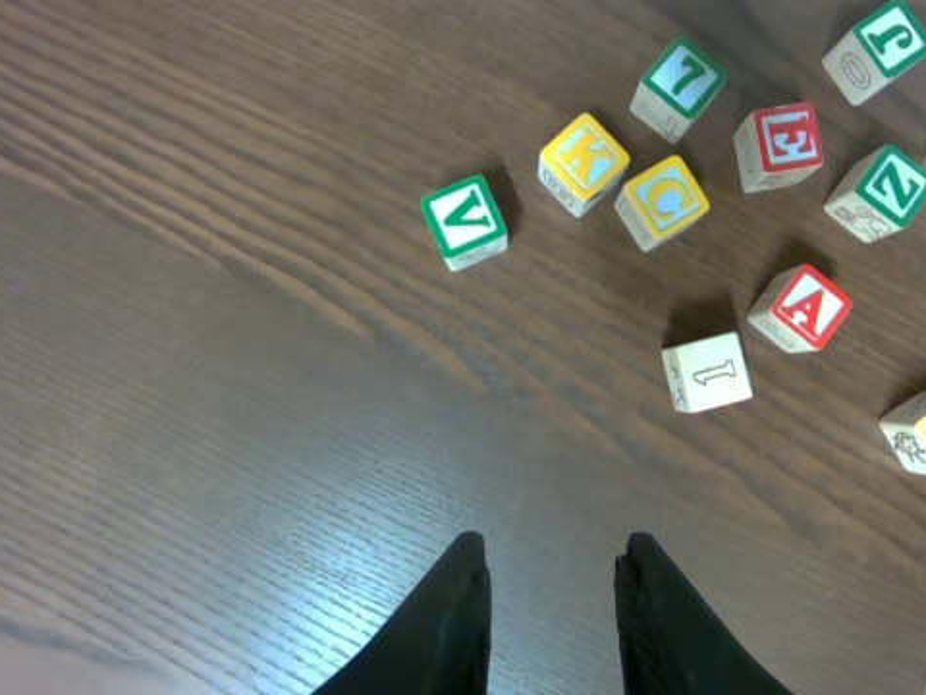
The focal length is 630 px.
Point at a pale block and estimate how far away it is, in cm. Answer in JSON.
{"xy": [705, 363], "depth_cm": 27.6}
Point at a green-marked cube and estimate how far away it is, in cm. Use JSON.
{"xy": [460, 209], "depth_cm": 27.5}
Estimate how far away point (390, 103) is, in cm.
30.7
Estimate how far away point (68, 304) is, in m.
0.29
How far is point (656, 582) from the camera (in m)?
0.08
